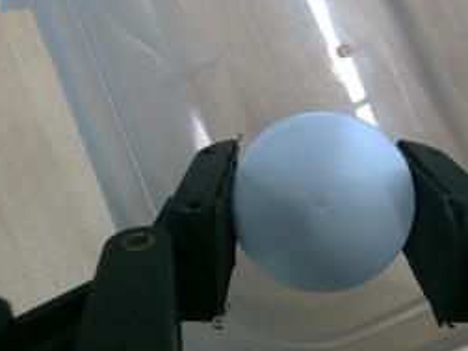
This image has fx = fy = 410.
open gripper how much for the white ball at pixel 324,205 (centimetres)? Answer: Somewhere near 3.8 centimetres.
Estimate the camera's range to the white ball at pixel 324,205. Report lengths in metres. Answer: The white ball at pixel 324,205 sits about 0.081 metres away.
